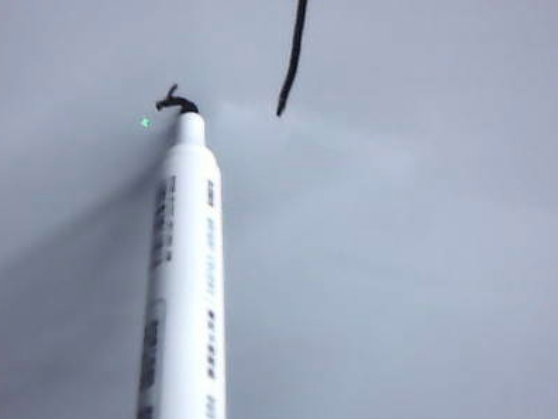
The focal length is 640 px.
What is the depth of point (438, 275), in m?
0.16
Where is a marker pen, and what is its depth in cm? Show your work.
Location: (181, 347)
Edge pixels: (144, 340), (225, 349)
Span in the image = √((225 - 144)² + (349 - 340)²) = 81 px
Real span ≈ 1.4 cm
Depth = focal length × real span / span in the image = 640 × 1.4 / 81 = 11.1 cm
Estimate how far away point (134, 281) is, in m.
0.19
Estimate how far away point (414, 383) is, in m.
0.17
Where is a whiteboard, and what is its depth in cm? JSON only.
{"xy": [516, 305], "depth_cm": 15.1}
